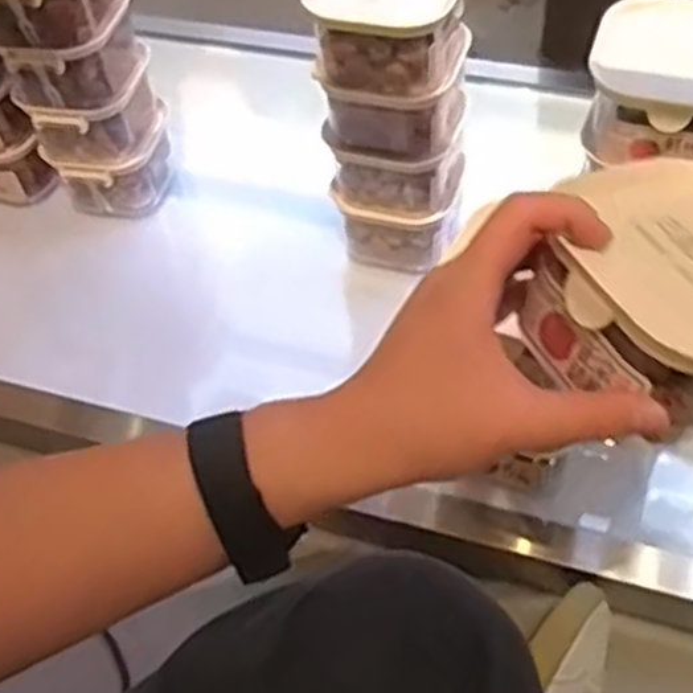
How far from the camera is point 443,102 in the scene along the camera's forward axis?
749 millimetres

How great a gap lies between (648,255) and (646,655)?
0.377 m

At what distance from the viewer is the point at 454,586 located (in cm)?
47.8

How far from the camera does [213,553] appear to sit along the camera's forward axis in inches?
16.93

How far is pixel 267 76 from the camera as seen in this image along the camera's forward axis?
1092 mm

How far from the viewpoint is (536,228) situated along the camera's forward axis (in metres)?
0.376

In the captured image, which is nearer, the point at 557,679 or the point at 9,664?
the point at 9,664

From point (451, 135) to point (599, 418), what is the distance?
1.471 ft

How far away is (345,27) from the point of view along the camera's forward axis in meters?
0.695

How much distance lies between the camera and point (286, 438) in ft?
1.350

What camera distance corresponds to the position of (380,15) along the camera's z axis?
0.689 meters

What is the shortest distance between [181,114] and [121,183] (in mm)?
222

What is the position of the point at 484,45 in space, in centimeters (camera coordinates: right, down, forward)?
(19.3, -42.0, 131.2)

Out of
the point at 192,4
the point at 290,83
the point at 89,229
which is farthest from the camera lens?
the point at 192,4

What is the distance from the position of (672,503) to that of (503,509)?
21.94 inches

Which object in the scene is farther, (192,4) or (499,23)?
(192,4)

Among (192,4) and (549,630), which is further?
(192,4)

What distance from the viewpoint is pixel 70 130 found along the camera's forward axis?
2.915 feet

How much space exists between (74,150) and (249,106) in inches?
10.11

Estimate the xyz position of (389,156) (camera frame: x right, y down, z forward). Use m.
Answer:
(0.036, -0.157, 0.780)

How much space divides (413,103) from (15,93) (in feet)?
1.318

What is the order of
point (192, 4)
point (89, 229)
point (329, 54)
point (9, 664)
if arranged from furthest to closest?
point (192, 4) > point (89, 229) > point (329, 54) > point (9, 664)

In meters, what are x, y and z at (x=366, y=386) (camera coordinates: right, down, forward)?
(0.009, 0.017, 0.405)
